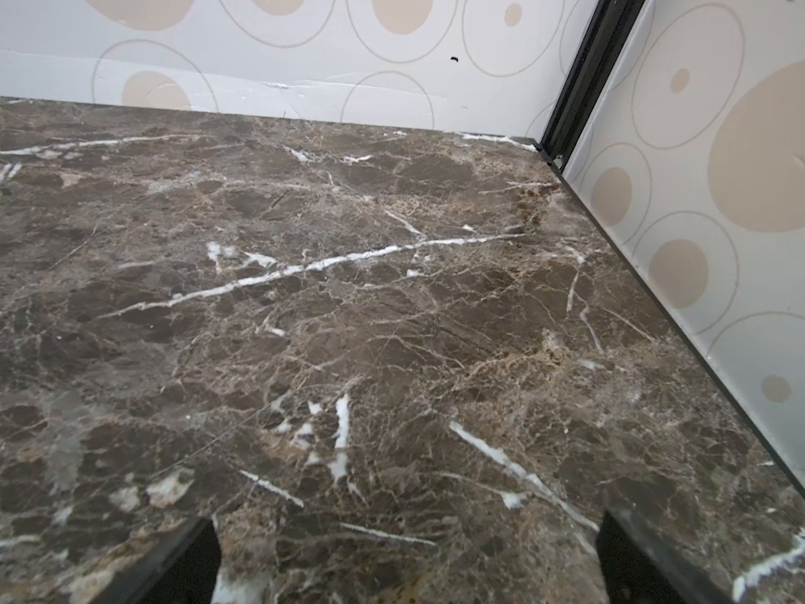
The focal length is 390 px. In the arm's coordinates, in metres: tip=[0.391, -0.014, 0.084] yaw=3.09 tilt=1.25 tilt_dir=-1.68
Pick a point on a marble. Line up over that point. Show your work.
Marble: pixel (321, 334)
Spot straight below the gripper: (378, 602)
Gap right in the picture ≈ -0.039 m
Gap up in the picture ≈ 0.113 m
Picture right, in the arm's axes = (cos(yaw), sin(yaw)) = (cos(3.09), sin(3.09)) = (-0.999, 0.052)
Picture up, in the arm's axes = (-sin(yaw), cos(yaw)) = (-0.052, -0.999)
Move = gap right · picture right + gap up · picture up = -0.039 · (-0.999, 0.052) + 0.113 · (-0.052, -0.999) = (0.033, -0.115) m
New position = tip + move = (0.391, -0.014) + (0.033, -0.115) = (0.424, -0.129) m
Distance to move = √(0.033² + (-0.115)²) = 0.120 m
Lined up before moving (within 0.02 m)? 0.120 ≥ 0.02, so no
